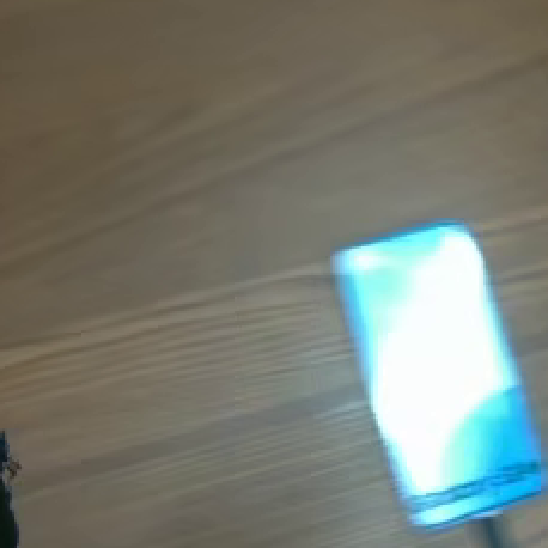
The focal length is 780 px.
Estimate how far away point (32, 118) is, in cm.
46.4
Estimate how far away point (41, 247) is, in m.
0.44
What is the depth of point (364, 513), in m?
0.41
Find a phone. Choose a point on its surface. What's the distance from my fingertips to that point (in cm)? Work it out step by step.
Where the fingertips would meet: at (382, 504), depth ≈ 9.5 cm
Phone: at (417, 295), depth ≈ 44.2 cm
Forward = object depth − fingertip depth = 44.2 − 9.5 = 34.7 cm
Right of the fingertips ≈ 1.6 cm
Down from the fingertips ≈ 0.4 cm
Straight-line distance = √(forward² + right² + down²) = √(34.7² + 1.6² + 0.4²) = 34.7 cm
